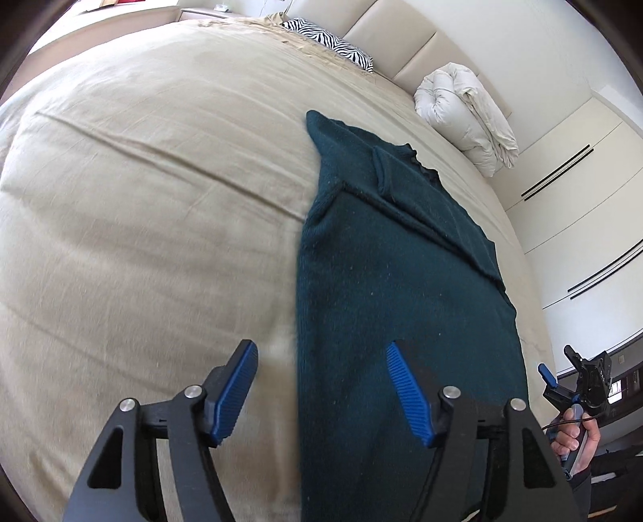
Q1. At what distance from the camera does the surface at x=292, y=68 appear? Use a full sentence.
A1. The z-distance from the camera to the surface at x=292, y=68 is 0.393 m.

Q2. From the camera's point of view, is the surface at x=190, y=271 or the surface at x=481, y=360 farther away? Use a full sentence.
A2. Of the surface at x=481, y=360 and the surface at x=190, y=271, the more remote from the camera is the surface at x=481, y=360.

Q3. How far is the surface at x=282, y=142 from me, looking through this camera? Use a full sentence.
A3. The surface at x=282, y=142 is at a depth of 0.226 m.

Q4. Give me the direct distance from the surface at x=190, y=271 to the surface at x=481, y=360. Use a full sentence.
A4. The segment joining the surface at x=190, y=271 and the surface at x=481, y=360 has a length of 0.334 m.

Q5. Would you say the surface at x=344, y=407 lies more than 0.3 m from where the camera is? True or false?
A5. false

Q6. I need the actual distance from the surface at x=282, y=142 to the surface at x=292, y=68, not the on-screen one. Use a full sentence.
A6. A straight line from the surface at x=282, y=142 to the surface at x=292, y=68 would be 0.358 m long.

